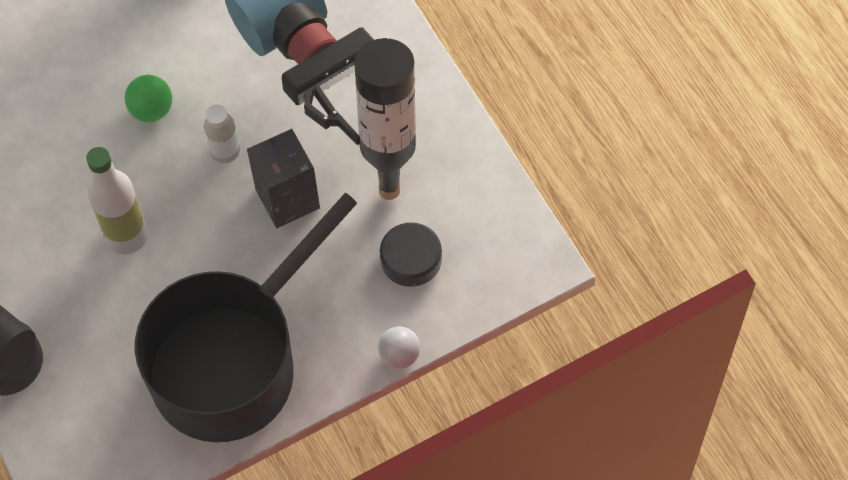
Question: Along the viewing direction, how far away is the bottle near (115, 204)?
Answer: 2.53 meters.

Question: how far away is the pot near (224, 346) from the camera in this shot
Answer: Around 2.59 meters.

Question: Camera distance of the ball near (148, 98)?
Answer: The ball near (148, 98) sits about 2.70 meters away.

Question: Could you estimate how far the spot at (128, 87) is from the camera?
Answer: 2.71 meters, roughly.

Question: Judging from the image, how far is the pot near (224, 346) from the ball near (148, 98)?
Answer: About 0.38 meters.

